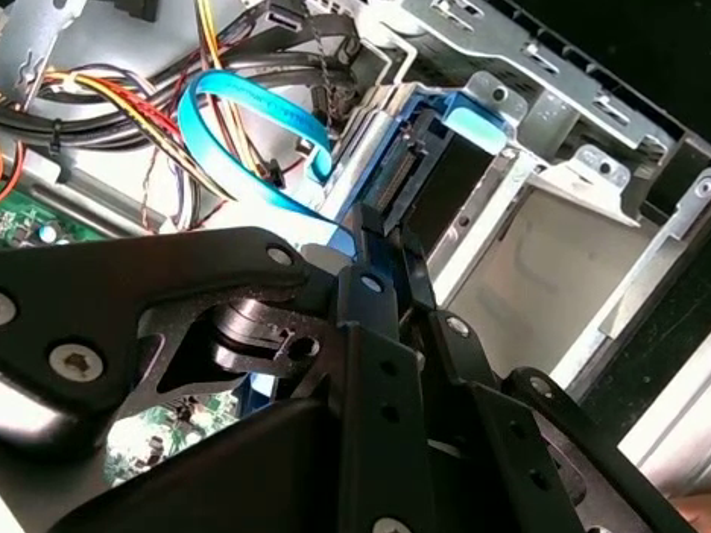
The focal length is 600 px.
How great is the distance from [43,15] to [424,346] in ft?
0.684

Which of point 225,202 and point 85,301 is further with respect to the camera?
point 225,202

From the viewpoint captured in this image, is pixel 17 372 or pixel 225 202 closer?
pixel 17 372

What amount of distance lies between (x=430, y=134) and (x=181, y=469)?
11.9 centimetres

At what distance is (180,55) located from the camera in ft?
0.967

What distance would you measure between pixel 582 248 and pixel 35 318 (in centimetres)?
19.8

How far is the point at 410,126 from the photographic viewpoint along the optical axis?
0.167 metres

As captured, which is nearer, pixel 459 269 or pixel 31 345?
pixel 31 345

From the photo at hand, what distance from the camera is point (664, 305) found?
0.525ft

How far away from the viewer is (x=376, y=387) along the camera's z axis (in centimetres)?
8.8

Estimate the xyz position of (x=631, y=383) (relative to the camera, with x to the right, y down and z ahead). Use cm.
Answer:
(7.6, 3.2, 16.5)

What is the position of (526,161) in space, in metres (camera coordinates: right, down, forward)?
(0.046, -0.028, 0.167)

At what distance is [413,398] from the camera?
0.089m

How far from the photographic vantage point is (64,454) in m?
0.069

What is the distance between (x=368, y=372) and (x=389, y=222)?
8.5 centimetres

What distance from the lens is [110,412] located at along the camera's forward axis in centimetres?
6.9

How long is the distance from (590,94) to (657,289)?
0.179ft

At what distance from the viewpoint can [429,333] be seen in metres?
0.122

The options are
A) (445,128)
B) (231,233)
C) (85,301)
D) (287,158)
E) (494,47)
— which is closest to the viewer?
(85,301)

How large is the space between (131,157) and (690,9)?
25.0cm

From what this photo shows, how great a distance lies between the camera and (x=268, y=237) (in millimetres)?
117

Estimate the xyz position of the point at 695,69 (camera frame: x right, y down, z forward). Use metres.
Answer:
(0.079, -0.046, 0.144)

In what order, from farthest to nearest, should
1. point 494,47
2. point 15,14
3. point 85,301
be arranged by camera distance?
1. point 15,14
2. point 494,47
3. point 85,301
